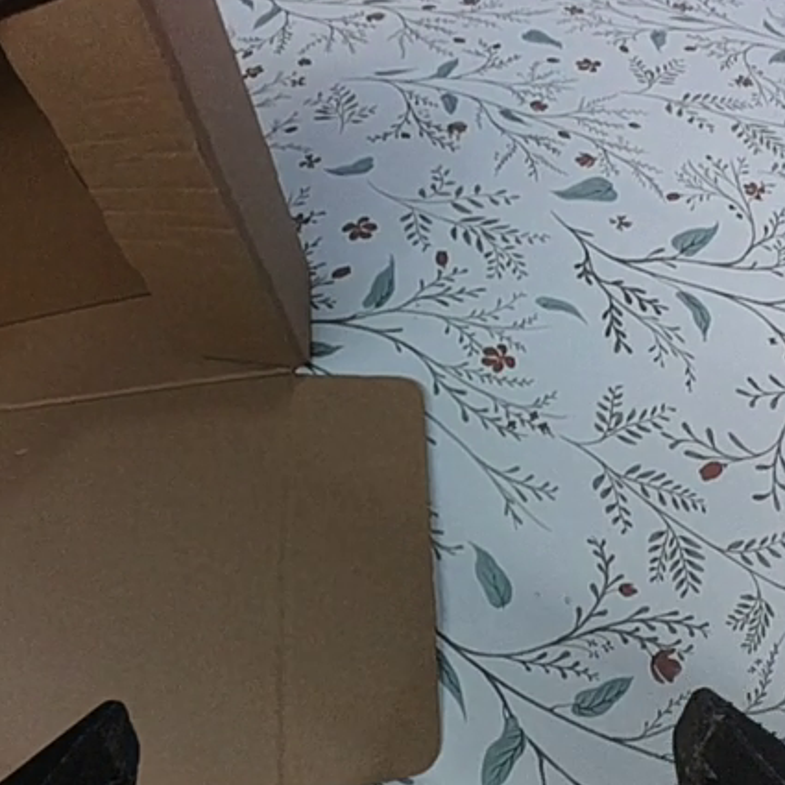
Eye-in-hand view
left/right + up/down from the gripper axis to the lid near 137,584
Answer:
Left by 4.4 in; down by 3.2 in
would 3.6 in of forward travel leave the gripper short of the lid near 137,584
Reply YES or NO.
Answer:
YES
